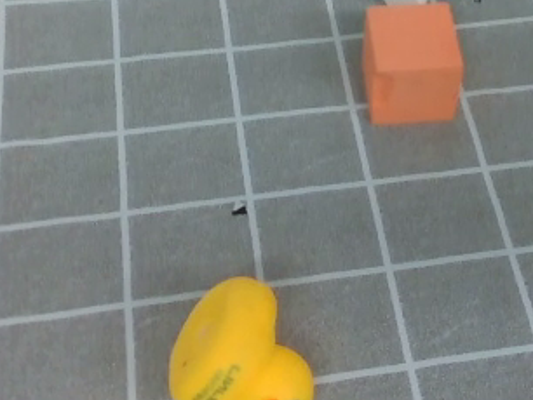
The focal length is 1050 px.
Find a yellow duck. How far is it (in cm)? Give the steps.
Position in the image: (227, 367)
Edges: (180, 332), (310, 376)
Span in pixels = √((310 − 180)² + (376 − 332)²) = 137 px
Real span ≈ 4.7 cm
Distance = focal length × real span / span in pixels = 1050 × 4.7 / 137 = 36.0 cm
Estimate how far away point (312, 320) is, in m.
0.39
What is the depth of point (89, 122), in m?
0.45
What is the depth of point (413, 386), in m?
0.38
